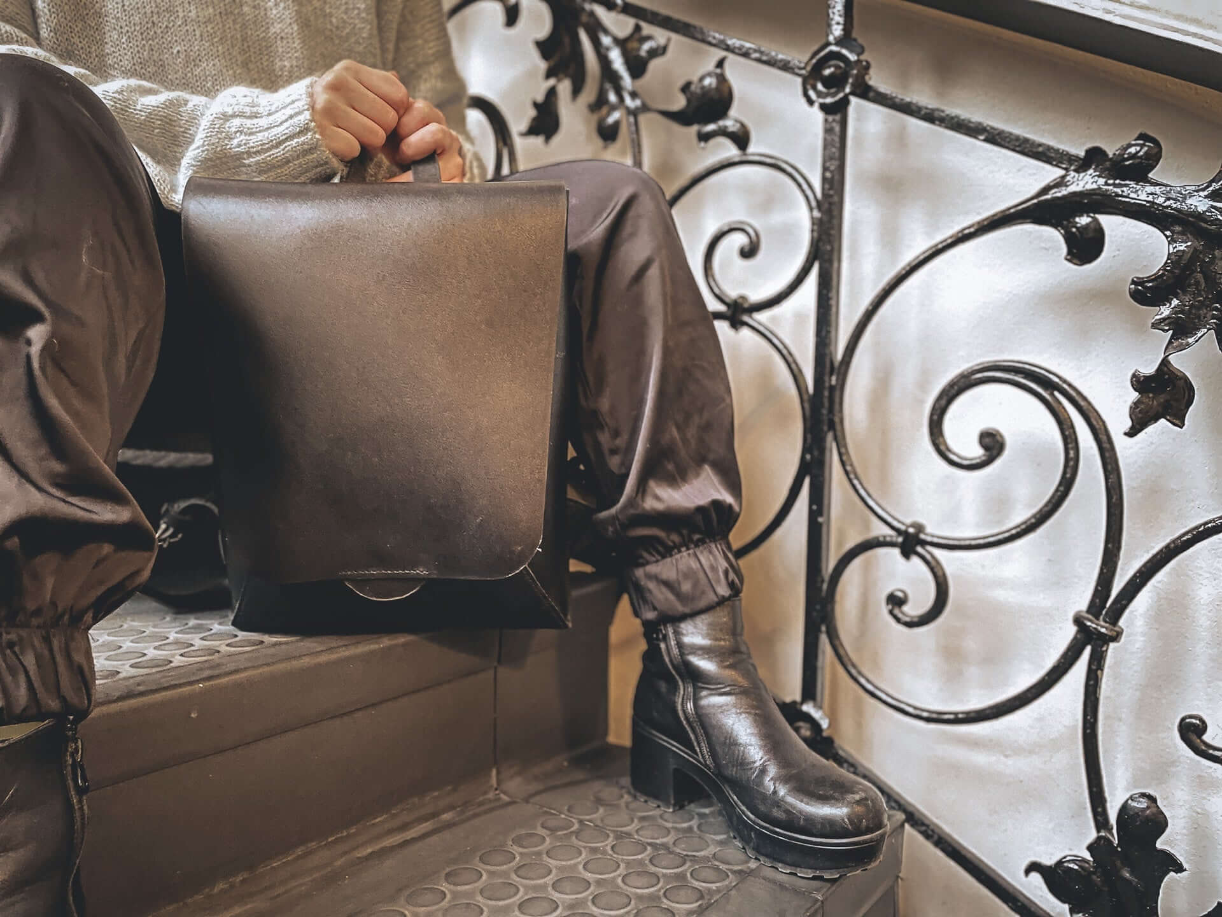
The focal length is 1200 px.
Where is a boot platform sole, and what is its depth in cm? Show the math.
Location: (747, 830)
Edges: (632, 757), (862, 870)
Apparent size = sqrt((862 - 632)^2 + (870 - 757)^2) = 256 px
Physical size: about 19.5 cm
Distance from the camera = focal length * physical size / apparent size = 1200 * 19.5 / 256 = 91.4 cm
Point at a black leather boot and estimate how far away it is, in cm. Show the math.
Location: (744, 753)
Edges: (646, 624), (856, 871)
Apparent size = sqrt((856 - 646)^2 + (871 - 624)^2) = 324 px
Physical size: about 24.9 cm
Distance from the camera = focal length * physical size / apparent size = 1200 * 24.9 / 324 = 92.2 cm
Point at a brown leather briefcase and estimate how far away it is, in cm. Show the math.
Location: (387, 400)
Edges: (351, 183), (424, 627)
Apparent size = sqrt((424 - 351)^2 + (627 - 183)^2) = 450 px
Physical size: about 32.3 cm
Distance from the camera = focal length * physical size / apparent size = 1200 * 32.3 / 450 = 86.1 cm
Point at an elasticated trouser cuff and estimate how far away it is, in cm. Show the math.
Location: (685, 582)
Edges: (629, 599), (738, 566)
Apparent size = sqrt((738 - 629)^2 + (599 - 566)^2) = 114 px
Physical size: about 8.9 cm
Distance from the camera = focal length * physical size / apparent size = 1200 * 8.9 / 114 = 93.7 cm
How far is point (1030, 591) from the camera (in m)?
1.089
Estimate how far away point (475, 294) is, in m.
0.868
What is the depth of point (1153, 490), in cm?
101.9
